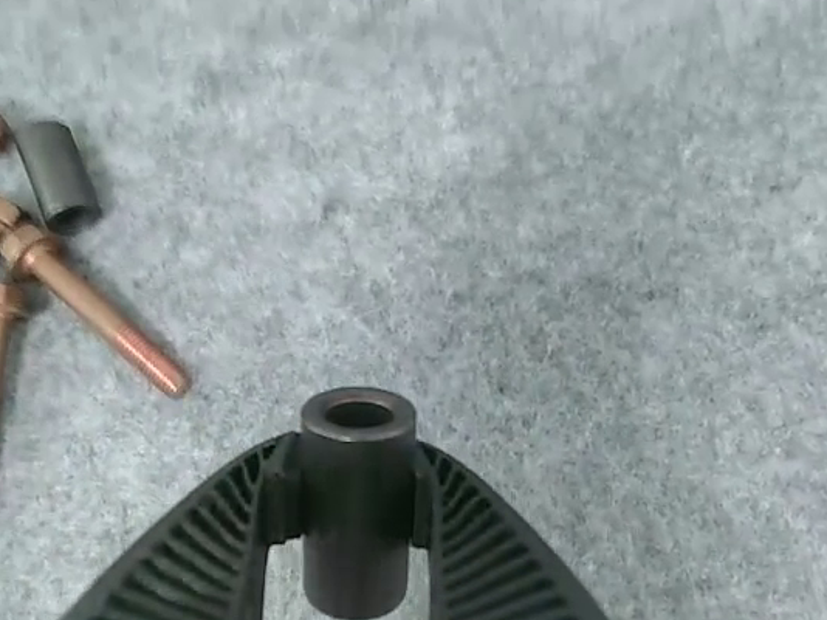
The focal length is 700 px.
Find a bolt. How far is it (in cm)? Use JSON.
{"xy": [28, 248], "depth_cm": 22.4}
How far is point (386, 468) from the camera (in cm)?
11.8
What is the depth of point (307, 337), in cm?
23.0
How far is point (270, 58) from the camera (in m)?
0.25
